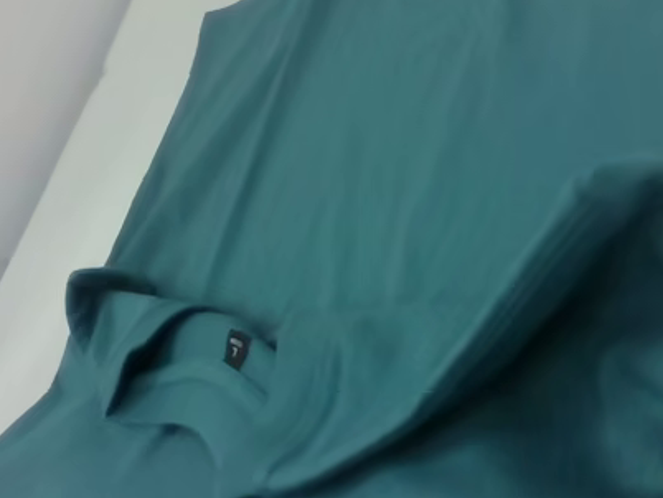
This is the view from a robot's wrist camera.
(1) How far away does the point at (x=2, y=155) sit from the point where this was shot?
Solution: approx. 103 cm
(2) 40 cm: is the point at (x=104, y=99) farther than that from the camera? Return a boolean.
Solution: true
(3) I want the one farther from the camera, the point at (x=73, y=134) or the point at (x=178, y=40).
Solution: the point at (x=73, y=134)
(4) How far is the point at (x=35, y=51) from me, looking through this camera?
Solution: approx. 107 cm
